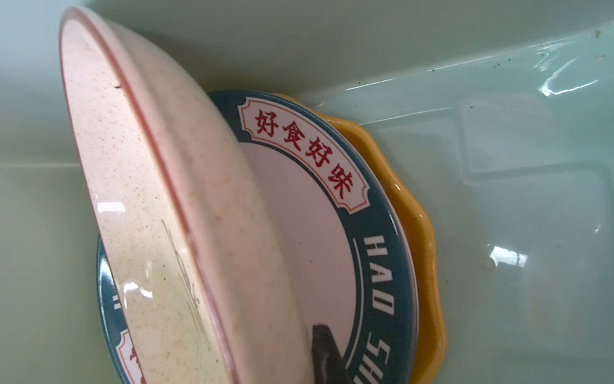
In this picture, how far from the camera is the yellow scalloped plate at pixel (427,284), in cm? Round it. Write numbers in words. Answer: fifteen centimetres
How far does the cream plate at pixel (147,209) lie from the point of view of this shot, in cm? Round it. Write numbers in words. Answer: sixteen centimetres
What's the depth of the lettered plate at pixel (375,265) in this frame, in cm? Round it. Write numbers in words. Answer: fourteen centimetres
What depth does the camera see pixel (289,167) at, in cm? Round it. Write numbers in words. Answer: fifteen centimetres
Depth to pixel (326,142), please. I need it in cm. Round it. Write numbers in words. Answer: fourteen centimetres
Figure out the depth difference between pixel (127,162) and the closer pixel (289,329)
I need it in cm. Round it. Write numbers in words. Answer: eight centimetres
